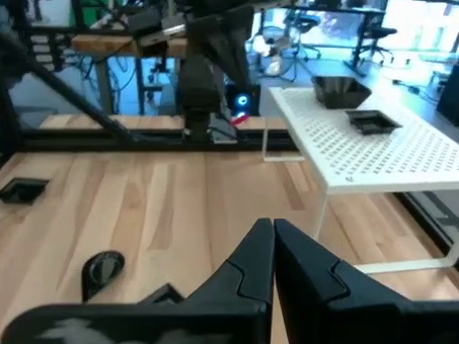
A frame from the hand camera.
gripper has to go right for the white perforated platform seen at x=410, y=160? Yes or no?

yes

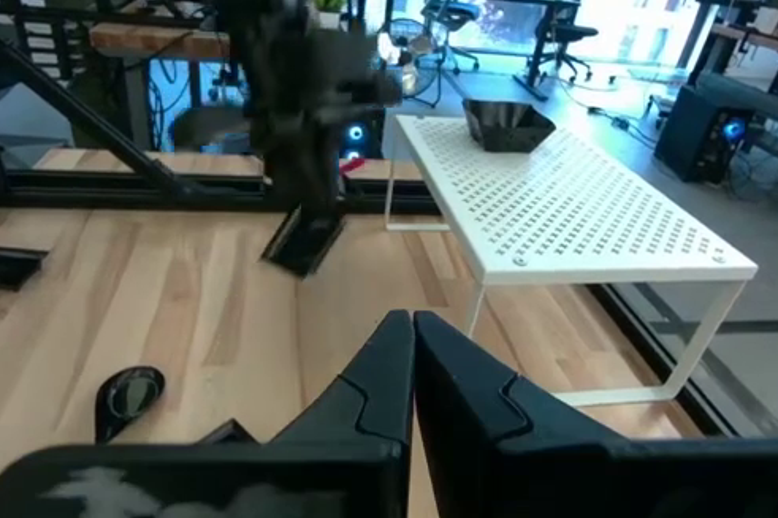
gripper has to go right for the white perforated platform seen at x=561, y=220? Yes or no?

yes

